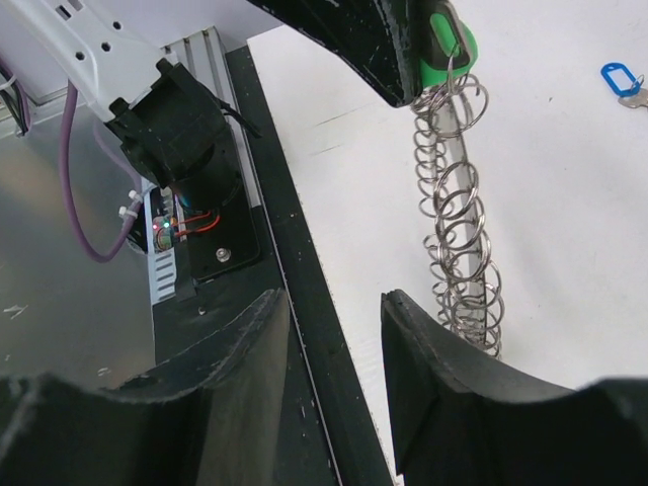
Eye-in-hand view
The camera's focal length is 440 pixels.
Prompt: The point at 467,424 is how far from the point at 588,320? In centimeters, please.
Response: About 32.2 cm, straight-line.

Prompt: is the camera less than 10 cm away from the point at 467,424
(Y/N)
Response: Y

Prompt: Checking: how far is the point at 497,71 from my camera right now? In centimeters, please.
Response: It's 46.5 cm away.

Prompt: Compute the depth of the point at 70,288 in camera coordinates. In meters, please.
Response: About 0.457 m from the camera.

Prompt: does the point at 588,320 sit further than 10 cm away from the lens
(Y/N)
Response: Y

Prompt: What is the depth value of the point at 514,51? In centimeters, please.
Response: Looks like 47.4 cm.

